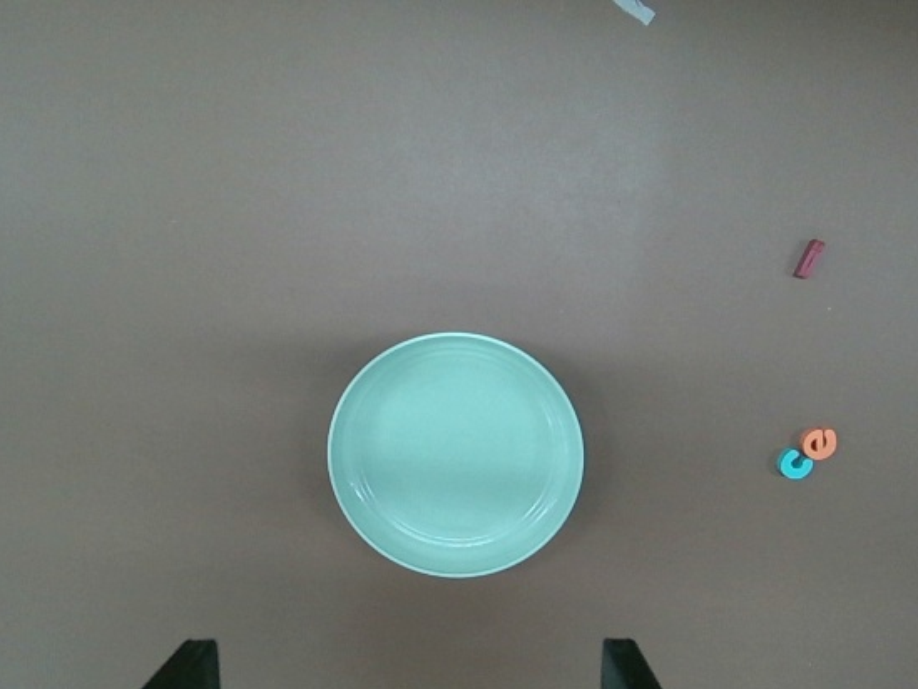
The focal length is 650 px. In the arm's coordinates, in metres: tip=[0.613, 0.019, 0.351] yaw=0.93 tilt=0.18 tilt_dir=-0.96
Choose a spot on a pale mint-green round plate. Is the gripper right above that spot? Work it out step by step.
Pale mint-green round plate: pixel (457, 455)
Going straight down, the gripper lands at: (464, 373)
Gap right in the picture ≈ -0.006 m
Gap up in the picture ≈ -0.067 m
Picture right, in the arm's axes = (cos(yaw), sin(yaw)) = (cos(0.93), sin(0.93)) = (0.598, 0.802)
Picture up, in the arm's axes = (-sin(yaw), cos(yaw)) = (-0.802, 0.598)
Move = gap right · picture right + gap up · picture up = -0.006 · (0.598, 0.802) + (-0.067) · (-0.802, 0.598) = (0.050, -0.045) m
Goal = tip + move = (0.613, 0.019) + (0.050, -0.045) = (0.663, -0.026) m
Length of the move = √(0.050² + (-0.045)²) = 0.067 m
Lined up (within 0.02 m)? 0.067 ≥ 0.02, so no
